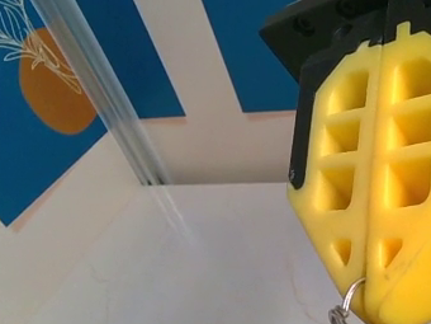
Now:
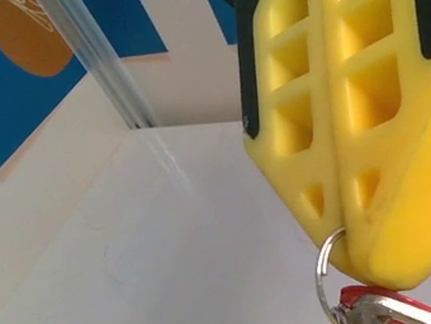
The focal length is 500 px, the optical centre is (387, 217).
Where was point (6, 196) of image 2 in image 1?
[18, 245]
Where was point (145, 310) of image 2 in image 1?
out of view
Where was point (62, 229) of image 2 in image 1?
[67, 279]
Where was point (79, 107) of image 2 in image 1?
[96, 163]
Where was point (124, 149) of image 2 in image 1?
[135, 204]
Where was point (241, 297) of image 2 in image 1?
out of view
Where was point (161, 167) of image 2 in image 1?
[169, 223]
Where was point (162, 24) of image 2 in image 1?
[183, 91]
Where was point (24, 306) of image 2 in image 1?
out of view
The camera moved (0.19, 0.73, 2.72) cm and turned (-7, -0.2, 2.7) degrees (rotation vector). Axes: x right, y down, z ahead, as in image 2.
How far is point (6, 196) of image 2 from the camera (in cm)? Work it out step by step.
Same point in image 1: (18, 245)
Lens distortion: too large to triangulate
Depth ≈ 69.7 cm
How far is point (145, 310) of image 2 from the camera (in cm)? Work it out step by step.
Same point in image 1: out of view, so can't triangulate
Depth ≈ 63.7 cm
